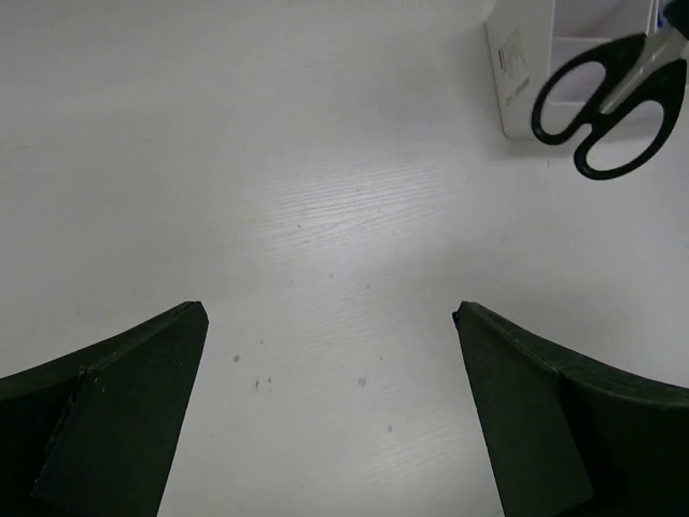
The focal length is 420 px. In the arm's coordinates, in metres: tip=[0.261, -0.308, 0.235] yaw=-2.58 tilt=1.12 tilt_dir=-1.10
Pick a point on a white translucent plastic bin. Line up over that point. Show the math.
White translucent plastic bin: pixel (519, 70)
Spot straight below the gripper: (295, 338)
Error right in the image ≈ 0.201 m
Error up in the image ≈ 0.246 m
Image right, in the arm's axes = (cos(yaw), sin(yaw)) = (cos(-2.58), sin(-2.58)) = (-0.846, -0.533)
Image up, in the arm's axes = (-sin(yaw), cos(yaw)) = (0.533, -0.846)
Move = error right * image right + error up * image up = 0.201 * (-0.846, -0.533) + 0.246 * (0.533, -0.846) = (-0.039, -0.315) m
New position = tip + move = (0.261, -0.308) + (-0.039, -0.315) = (0.222, -0.623) m
Length of the move = sqrt((-0.039)^2 + (-0.315)^2) = 0.317 m
Lined up before the move (within 0.02 m)? 0.317 >= 0.02, so no
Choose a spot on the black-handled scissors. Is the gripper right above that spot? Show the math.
Black-handled scissors: pixel (619, 92)
Spot straight below the gripper: (295, 338)
Error right in the image ≈ 0.154 m
Error up in the image ≈ 0.117 m
Image right, in the arm's axes = (cos(yaw), sin(yaw)) = (cos(-2.58), sin(-2.58)) = (-0.846, -0.533)
Image up, in the arm's axes = (-sin(yaw), cos(yaw)) = (0.533, -0.846)
Move = error right * image right + error up * image up = 0.154 * (-0.846, -0.533) + 0.117 * (0.533, -0.846) = (-0.068, -0.181) m
New position = tip + move = (0.261, -0.308) + (-0.068, -0.181) = (0.193, -0.489) m
Length of the move = sqrt((-0.068)^2 + (-0.181)^2) = 0.193 m
Lined up (within 0.02 m)? 0.193 >= 0.02, so no
